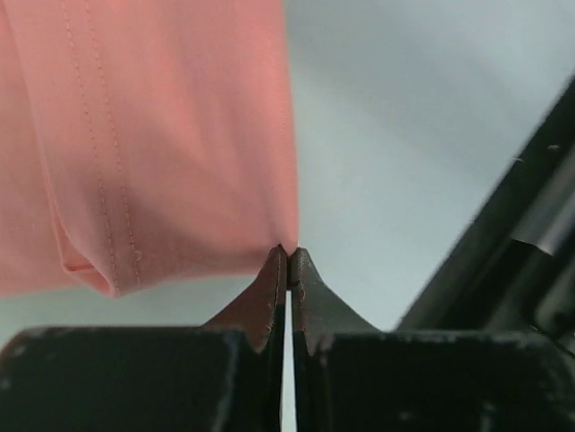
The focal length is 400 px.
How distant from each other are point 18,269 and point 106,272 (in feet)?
0.111

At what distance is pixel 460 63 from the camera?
17.6 centimetres

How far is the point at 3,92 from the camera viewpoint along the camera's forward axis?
14.1 cm

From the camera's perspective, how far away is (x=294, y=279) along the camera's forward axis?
11.4 cm

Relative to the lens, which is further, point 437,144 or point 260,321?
point 437,144

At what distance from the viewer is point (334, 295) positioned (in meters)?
0.100

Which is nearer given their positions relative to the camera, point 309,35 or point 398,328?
point 309,35

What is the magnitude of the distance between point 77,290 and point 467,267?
185mm

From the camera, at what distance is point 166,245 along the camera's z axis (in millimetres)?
155

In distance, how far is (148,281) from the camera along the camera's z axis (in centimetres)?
15.8

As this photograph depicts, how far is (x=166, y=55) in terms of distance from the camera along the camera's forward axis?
14.1 centimetres

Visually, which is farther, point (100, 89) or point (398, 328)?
point (398, 328)

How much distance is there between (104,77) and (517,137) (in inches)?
7.15

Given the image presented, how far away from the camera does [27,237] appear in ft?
0.491

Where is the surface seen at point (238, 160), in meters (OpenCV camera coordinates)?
(-0.018, -0.021, 0.151)

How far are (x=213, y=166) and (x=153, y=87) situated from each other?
0.035 m

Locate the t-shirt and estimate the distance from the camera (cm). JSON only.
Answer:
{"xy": [167, 114], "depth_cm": 14.5}

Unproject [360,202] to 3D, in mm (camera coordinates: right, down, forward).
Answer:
(32, -6, 178)
